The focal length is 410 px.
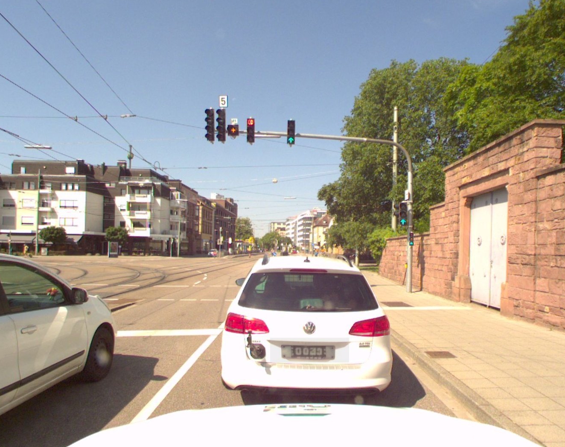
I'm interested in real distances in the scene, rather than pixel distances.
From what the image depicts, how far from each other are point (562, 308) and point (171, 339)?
21.8 feet

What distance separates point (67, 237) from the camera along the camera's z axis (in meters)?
63.4

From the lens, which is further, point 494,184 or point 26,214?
point 26,214

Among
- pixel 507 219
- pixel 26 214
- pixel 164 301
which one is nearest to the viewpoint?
pixel 507 219

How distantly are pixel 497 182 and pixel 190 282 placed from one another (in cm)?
1380

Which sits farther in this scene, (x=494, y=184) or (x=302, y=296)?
(x=494, y=184)

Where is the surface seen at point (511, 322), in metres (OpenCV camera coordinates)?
(4.41, 1.89, 7.78)

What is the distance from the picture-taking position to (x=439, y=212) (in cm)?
1324

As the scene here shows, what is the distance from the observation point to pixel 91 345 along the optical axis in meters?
4.58

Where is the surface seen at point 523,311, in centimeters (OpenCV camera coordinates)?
(477, 171, 799)

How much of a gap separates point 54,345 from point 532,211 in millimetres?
8146

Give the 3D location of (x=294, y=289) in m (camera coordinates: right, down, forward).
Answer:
(0.12, 0.64, 3.98)

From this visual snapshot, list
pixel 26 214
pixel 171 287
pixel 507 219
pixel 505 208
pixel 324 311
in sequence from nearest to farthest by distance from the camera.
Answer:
pixel 324 311 → pixel 507 219 → pixel 505 208 → pixel 171 287 → pixel 26 214

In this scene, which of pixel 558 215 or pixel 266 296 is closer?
pixel 266 296

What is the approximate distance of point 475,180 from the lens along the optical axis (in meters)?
10.7

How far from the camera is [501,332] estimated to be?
681 cm

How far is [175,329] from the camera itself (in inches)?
302

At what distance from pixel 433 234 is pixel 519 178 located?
5.47 metres

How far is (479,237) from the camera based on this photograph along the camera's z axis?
423 inches

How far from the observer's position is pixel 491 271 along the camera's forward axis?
10064 millimetres

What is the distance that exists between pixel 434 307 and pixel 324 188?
18468 mm

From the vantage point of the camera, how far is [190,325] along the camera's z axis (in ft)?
26.5

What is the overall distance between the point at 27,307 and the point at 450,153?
22.7 m
